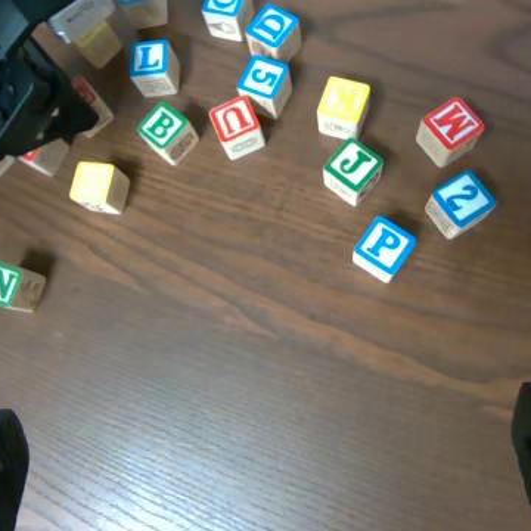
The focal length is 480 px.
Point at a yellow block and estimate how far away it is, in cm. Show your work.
Pixel: (342, 105)
Edge pixels: (323, 94), (366, 105)
Span in pixels = √((366 - 323)² + (105 - 94)²) = 44 px
Real span ≈ 3.1 cm
Distance = focal length · real span / span in pixels = 480 · 3.1 / 44 = 33.8 cm
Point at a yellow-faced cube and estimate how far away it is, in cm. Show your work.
Pixel: (101, 183)
Edge pixels: (74, 182), (127, 192)
Span in pixels = √((127 - 74)² + (192 - 182)²) = 54 px
Real span ≈ 4.0 cm
Distance = focal length · real span / span in pixels = 480 · 4.0 / 54 = 35.6 cm
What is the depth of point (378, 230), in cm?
31.0
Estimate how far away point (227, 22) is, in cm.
37.3
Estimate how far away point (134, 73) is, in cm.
36.9
